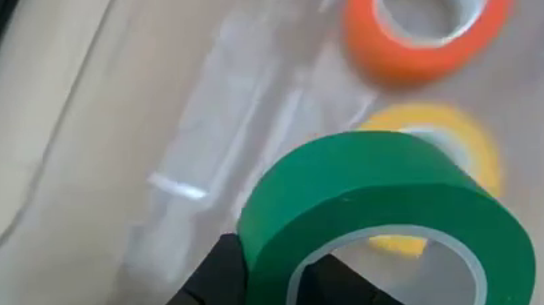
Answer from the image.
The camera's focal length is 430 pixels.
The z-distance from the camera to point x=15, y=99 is 218 millimetres.
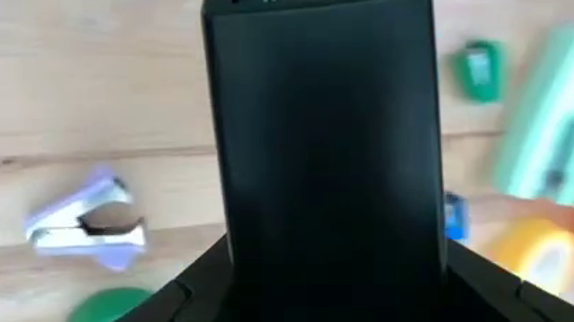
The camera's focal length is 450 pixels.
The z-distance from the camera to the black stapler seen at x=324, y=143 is 68 millimetres.
